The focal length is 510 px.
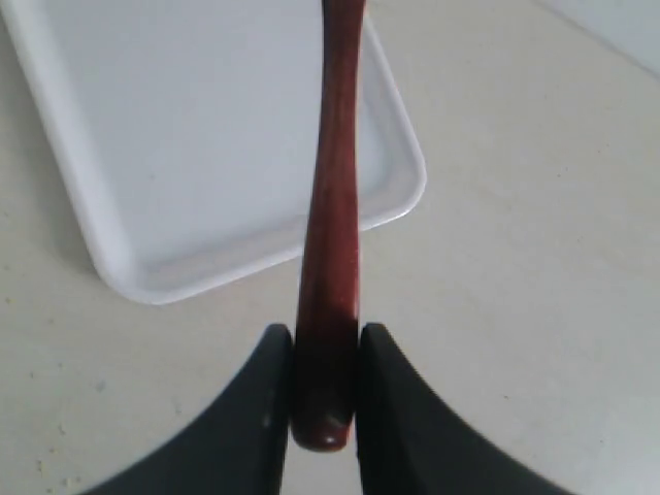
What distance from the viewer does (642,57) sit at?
0.406m

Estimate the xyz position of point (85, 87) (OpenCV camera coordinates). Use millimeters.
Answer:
(-126, -72, 266)

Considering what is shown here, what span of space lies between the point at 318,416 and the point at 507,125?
0.995ft

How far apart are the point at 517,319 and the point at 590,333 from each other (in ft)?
0.201

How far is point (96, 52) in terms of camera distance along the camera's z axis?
27.1 cm

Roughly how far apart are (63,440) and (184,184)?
13.7 centimetres

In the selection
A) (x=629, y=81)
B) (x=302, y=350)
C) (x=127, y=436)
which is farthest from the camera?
(x=629, y=81)

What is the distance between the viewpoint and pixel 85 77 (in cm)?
26.7

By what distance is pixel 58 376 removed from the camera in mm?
246

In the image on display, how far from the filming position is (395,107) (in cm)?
31.8

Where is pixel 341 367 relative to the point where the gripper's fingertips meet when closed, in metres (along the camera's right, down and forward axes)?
(0.004, -0.003, -0.015)

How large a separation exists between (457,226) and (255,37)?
0.563 feet

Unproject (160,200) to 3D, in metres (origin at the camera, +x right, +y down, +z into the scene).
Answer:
(-0.089, -0.013, 0.270)

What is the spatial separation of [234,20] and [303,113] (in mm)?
67

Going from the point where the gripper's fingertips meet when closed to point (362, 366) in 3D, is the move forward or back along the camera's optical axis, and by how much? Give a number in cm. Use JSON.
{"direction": "back", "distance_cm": 1.9}

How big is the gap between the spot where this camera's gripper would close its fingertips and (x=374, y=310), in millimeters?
187

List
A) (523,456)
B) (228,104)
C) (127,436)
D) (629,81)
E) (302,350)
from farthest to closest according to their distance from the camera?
(629,81), (523,456), (228,104), (127,436), (302,350)

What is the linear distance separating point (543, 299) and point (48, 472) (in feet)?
0.995

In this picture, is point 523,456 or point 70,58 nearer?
point 70,58

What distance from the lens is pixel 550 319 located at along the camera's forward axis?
34.6 centimetres

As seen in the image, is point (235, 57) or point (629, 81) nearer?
point (235, 57)

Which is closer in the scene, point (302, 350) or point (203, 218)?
point (302, 350)

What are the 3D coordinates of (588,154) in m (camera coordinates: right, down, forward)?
(0.191, -0.052, 0.376)

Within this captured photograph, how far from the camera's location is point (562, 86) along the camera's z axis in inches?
14.84

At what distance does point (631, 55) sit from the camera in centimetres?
40.4

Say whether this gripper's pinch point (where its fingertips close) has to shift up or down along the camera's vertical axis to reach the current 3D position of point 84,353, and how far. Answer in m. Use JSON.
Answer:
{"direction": "down", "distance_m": 0.030}

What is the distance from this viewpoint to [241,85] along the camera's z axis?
11.60 inches
